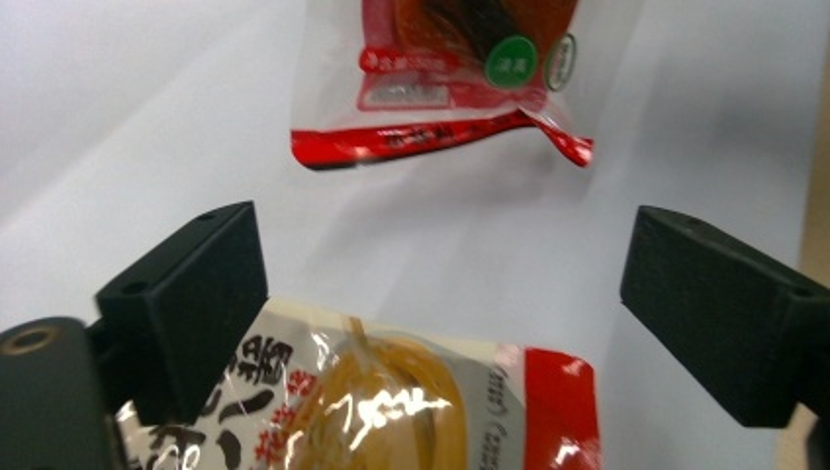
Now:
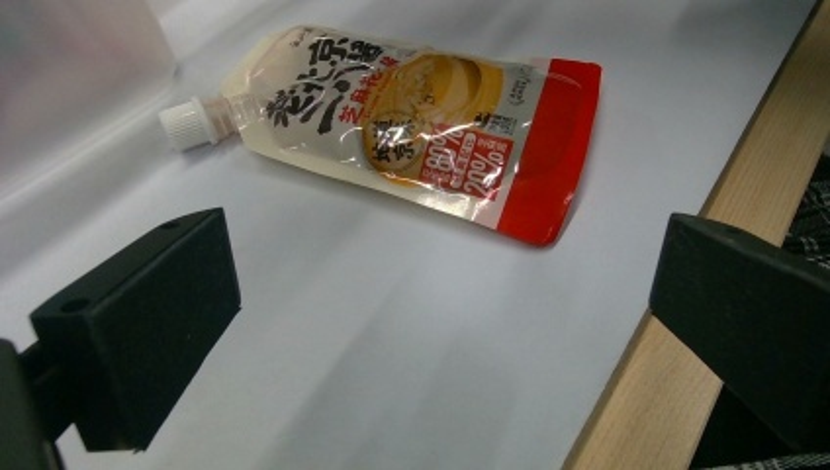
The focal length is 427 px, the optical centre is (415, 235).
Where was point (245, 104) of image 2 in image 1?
out of view
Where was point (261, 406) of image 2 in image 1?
out of view
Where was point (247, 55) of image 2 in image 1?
hidden
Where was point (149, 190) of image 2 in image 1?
out of view
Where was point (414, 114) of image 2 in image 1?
out of view
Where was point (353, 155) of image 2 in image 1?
out of view
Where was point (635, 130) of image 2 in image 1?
[642, 444]
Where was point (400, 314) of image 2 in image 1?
out of view
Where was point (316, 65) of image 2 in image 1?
hidden
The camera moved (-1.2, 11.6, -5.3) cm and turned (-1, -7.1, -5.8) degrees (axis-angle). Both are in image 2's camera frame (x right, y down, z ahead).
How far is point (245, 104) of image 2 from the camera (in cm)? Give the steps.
In image 1: out of view, so can't triangulate
Depth ≈ 18.1 cm
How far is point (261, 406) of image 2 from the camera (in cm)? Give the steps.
In image 1: out of view, so can't triangulate
Depth ≈ 12.8 cm
